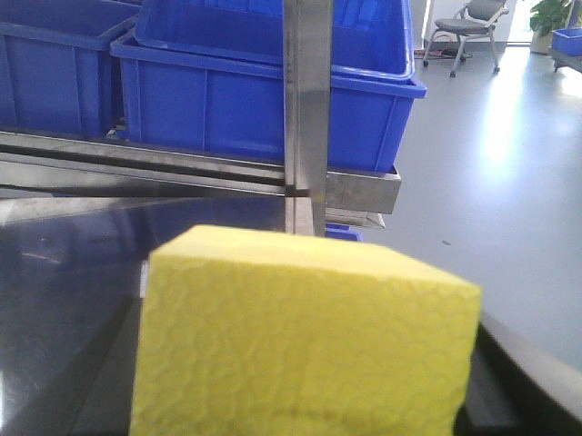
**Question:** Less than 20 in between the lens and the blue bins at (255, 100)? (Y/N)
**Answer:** N.

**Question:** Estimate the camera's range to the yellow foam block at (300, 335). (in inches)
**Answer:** 2.9

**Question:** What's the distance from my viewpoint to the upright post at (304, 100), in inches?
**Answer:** 24.2

